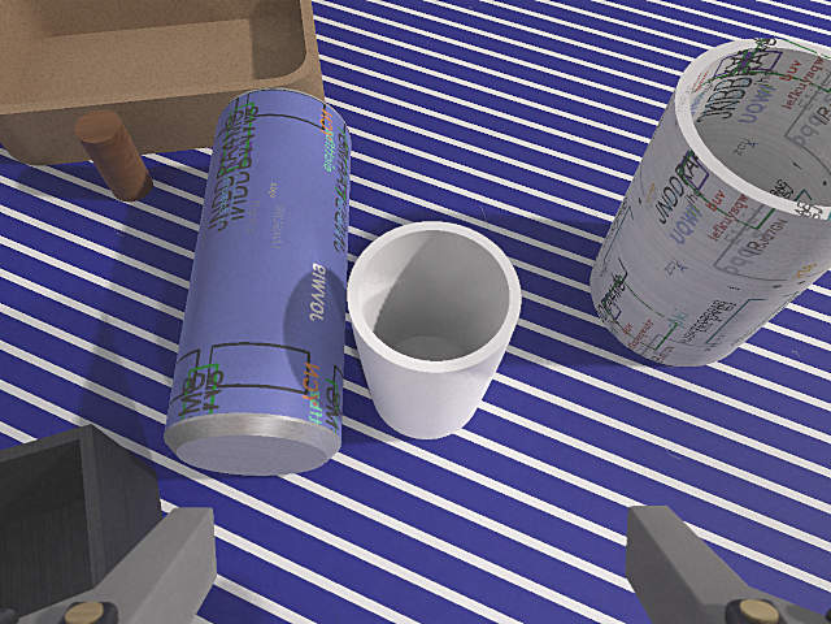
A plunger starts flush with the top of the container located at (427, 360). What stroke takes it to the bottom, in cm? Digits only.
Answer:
6.3
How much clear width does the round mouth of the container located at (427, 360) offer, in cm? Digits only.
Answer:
4.2
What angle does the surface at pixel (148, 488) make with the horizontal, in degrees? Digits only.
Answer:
90
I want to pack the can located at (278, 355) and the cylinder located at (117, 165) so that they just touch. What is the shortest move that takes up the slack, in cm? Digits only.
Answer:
3.5
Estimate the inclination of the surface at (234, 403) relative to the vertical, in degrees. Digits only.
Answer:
89
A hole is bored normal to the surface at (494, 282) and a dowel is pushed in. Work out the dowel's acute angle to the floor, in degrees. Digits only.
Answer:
2
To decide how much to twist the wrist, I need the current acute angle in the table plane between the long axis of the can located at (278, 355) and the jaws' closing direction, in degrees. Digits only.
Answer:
89
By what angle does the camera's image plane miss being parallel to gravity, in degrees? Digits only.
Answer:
62
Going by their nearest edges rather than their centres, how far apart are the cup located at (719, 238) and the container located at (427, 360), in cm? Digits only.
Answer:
5.0
